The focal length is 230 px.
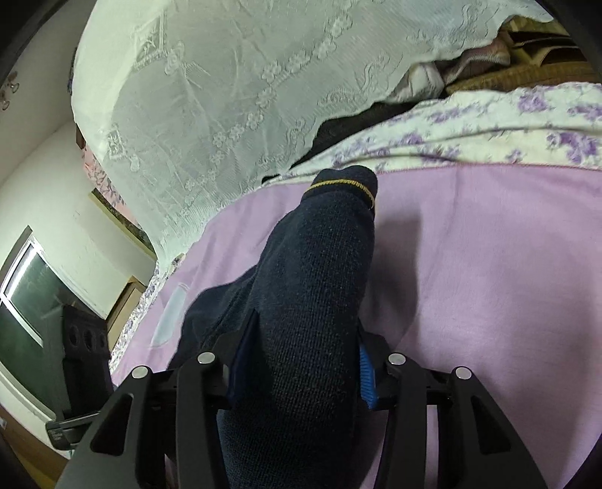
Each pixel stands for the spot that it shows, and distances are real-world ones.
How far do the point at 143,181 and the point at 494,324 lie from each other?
3.182ft

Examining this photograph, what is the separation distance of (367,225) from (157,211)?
883 millimetres

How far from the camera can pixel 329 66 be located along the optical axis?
31.4cm

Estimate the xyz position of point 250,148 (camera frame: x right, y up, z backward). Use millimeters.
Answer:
(-127, 262, -514)

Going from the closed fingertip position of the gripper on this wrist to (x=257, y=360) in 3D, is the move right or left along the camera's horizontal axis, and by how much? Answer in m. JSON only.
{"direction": "left", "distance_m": 0.021}

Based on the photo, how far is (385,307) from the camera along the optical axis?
0.456ft

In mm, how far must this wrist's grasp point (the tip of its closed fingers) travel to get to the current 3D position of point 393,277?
67

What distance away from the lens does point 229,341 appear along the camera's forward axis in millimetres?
92

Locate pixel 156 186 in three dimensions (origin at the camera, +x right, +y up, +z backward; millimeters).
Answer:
(-526, 250, -684)

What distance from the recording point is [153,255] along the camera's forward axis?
4.762ft

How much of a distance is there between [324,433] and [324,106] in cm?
48.0

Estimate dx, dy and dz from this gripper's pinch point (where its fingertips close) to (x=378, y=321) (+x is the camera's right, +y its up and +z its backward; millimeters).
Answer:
(46, -5, -7)

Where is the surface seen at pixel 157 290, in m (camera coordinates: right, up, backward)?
(-0.557, -0.135, -0.753)

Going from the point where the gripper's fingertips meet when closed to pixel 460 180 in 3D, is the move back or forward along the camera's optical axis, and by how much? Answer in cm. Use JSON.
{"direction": "forward", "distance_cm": 1.9}

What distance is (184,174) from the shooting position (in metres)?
0.623

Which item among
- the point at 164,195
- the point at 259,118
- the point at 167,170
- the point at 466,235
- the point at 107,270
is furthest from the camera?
the point at 107,270

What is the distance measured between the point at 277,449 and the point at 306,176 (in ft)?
1.176

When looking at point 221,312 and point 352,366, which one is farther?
point 221,312

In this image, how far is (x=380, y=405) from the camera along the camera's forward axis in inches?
2.50

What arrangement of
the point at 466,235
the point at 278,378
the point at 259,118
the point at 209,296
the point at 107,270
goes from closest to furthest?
the point at 278,378 → the point at 466,235 → the point at 209,296 → the point at 259,118 → the point at 107,270

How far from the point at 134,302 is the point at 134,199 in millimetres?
870

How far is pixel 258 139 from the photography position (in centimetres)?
48.9

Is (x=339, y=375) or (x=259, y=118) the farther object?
(x=259, y=118)

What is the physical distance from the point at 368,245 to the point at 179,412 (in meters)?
0.119

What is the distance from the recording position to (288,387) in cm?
8.1

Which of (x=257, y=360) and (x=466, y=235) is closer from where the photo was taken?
(x=257, y=360)

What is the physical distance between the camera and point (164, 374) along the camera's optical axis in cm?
7.0
